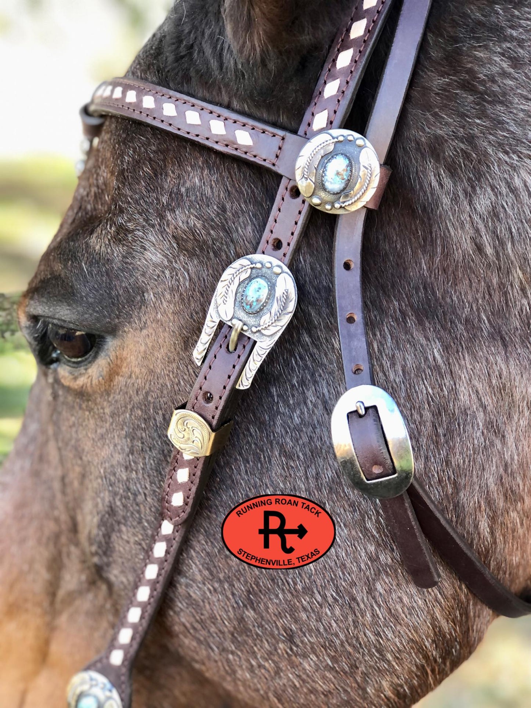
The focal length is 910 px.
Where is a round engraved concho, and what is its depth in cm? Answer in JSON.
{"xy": [337, 171], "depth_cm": 48.5}
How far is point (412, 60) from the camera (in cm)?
49.2
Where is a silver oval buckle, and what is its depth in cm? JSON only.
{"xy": [391, 436], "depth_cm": 49.1}
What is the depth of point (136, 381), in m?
0.554
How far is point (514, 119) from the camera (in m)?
0.508
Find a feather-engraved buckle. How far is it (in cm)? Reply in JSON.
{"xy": [251, 309], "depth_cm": 50.2}
